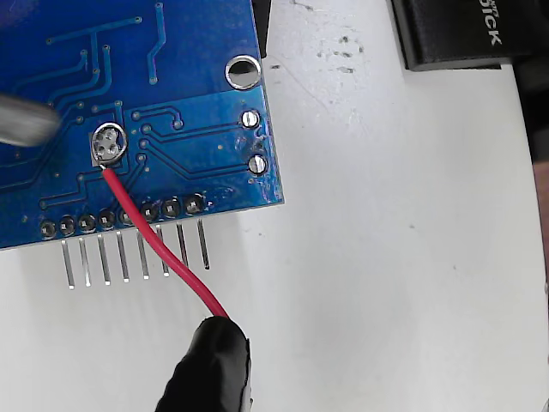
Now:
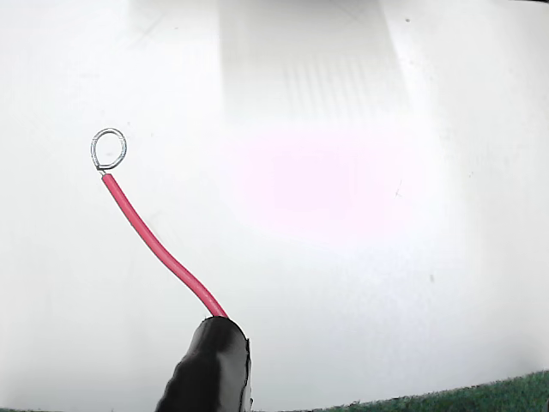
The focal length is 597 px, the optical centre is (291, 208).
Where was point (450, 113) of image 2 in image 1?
[311, 314]
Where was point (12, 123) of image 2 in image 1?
out of view
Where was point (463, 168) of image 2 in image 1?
[321, 392]
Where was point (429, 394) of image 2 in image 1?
out of view
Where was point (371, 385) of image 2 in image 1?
out of view
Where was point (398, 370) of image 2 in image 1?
out of view
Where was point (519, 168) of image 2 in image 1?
[397, 382]
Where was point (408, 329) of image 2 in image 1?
out of view
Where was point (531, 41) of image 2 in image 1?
[455, 158]
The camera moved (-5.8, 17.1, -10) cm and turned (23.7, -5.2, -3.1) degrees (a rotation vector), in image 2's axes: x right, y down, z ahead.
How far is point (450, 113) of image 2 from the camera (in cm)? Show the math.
In image 1: (311, 314)
Lens distortion: too large to triangulate
Depth ≈ 28.1 cm
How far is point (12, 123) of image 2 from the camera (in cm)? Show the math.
In image 1: out of view, so can't triangulate
Depth ≈ 28.6 cm
